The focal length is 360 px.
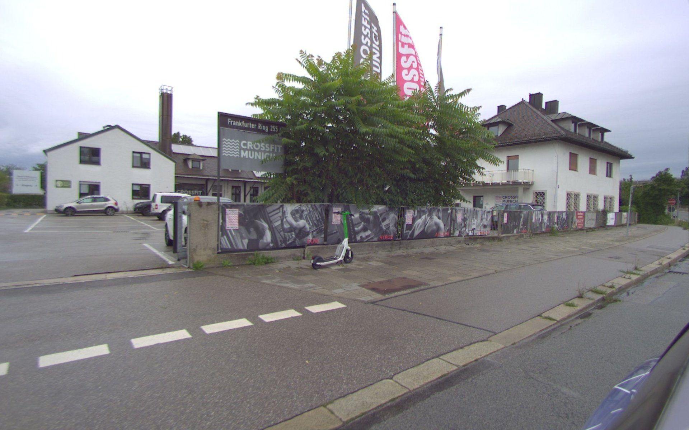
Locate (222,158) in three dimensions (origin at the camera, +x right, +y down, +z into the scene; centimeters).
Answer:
(-243, -104, 737)

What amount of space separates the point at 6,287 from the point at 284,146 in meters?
5.32

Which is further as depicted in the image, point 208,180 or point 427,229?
point 208,180

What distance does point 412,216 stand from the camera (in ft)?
34.6

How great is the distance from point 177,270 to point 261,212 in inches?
78.6

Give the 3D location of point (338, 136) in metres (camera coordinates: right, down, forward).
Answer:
(-0.02, -1.64, 8.12)

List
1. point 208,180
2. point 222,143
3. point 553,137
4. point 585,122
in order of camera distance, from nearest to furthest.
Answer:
point 222,143 → point 553,137 → point 585,122 → point 208,180

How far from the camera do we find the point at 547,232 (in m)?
17.0

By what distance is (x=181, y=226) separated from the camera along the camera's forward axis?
6979 mm

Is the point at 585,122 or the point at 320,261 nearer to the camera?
the point at 320,261

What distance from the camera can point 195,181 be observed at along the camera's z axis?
43660 millimetres

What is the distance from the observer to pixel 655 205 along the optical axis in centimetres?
4764

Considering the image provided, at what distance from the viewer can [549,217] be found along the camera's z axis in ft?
56.5

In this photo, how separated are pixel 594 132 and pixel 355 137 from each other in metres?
31.7

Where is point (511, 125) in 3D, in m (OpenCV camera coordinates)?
(15.01, -7.17, 31.19)

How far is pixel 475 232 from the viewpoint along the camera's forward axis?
42.1 feet

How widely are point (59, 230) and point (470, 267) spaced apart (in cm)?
1682

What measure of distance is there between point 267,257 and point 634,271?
8632 mm

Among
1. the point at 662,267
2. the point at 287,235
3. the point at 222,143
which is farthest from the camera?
the point at 662,267

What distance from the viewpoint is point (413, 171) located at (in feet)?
34.1

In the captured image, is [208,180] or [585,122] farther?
[208,180]

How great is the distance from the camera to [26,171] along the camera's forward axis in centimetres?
4888

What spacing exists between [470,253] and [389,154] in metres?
3.68
